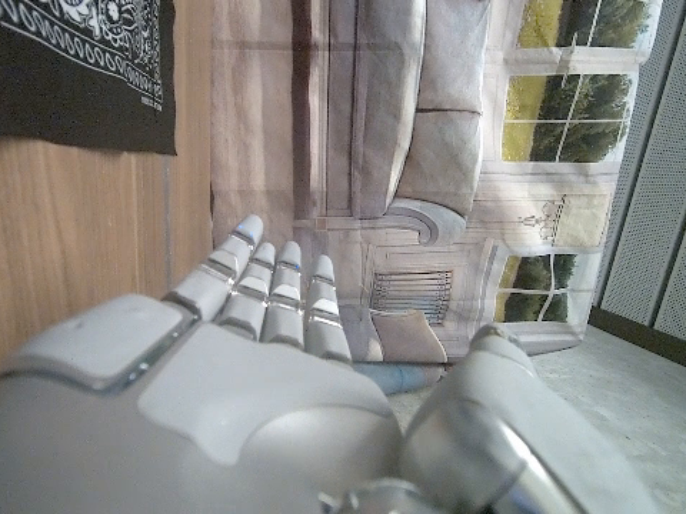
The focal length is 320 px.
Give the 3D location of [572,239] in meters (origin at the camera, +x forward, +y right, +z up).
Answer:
(0.796, 0.523, 0.036)

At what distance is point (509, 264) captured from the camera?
2.550ft

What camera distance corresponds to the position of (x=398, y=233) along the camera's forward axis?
2.332ft

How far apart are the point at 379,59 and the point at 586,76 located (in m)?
0.410

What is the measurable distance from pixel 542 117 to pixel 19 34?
2.680 ft

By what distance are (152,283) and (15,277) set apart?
0.619 ft

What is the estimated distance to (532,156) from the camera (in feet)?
2.416

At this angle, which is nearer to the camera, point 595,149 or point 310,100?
point 310,100

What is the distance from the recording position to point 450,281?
772 mm

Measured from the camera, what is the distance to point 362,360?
744 mm

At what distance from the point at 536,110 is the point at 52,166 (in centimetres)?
81.0

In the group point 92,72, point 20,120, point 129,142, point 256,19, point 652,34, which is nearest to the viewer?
point 20,120

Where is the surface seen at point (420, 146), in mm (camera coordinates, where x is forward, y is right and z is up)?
(663, 151, 203)

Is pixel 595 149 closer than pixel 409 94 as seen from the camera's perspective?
No

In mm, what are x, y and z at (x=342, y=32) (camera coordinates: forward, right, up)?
(590, -5, 375)

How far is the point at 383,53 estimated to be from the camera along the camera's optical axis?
60.4 cm

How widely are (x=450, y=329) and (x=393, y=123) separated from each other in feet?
1.539

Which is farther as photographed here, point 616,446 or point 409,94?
point 616,446

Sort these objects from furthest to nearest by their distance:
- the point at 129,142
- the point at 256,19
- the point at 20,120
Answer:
the point at 256,19, the point at 129,142, the point at 20,120

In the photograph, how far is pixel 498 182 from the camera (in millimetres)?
714

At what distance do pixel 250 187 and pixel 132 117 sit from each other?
1.197ft

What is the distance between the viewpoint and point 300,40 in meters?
0.588

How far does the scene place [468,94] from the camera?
2.144ft
